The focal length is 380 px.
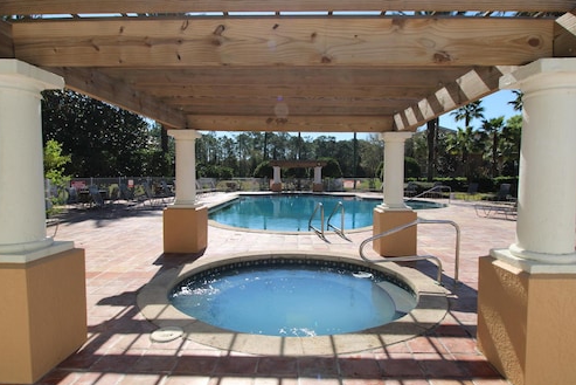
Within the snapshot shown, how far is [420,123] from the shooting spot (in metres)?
6.31

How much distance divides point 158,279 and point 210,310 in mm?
977

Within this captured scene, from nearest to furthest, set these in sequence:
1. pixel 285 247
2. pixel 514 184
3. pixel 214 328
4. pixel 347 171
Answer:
pixel 214 328
pixel 285 247
pixel 514 184
pixel 347 171

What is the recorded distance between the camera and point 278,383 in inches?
115

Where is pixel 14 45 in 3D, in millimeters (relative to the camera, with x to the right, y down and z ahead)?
(-2276, -1226, 3208)

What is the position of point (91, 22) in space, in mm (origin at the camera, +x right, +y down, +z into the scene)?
(-1619, -1399, 3170)

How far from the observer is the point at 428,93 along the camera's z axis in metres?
5.32

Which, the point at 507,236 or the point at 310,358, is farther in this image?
the point at 507,236

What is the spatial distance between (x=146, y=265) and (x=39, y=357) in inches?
144

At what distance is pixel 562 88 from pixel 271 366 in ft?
10.5

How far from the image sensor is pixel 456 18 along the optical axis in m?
2.96

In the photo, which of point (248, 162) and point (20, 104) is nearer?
point (20, 104)

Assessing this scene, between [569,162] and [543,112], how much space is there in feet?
1.39

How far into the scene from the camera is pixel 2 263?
2964 mm

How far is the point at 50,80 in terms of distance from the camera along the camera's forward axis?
3.33 meters

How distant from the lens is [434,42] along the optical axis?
117 inches

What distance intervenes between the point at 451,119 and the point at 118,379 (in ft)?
115

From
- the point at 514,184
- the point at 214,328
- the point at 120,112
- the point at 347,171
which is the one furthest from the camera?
the point at 347,171

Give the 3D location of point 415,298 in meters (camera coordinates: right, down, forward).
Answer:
(1.82, 1.52, 5.29)

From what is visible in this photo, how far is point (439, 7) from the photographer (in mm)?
2805

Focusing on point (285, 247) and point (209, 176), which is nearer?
point (285, 247)

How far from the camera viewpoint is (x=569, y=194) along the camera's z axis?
2857 mm

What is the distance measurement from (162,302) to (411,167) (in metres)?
27.3
